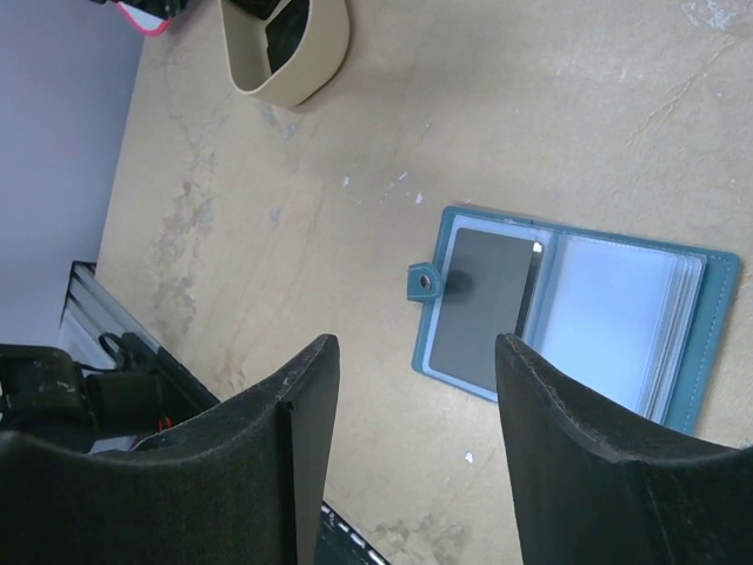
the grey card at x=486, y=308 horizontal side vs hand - Right
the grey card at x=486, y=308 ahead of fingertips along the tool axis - 9.2cm
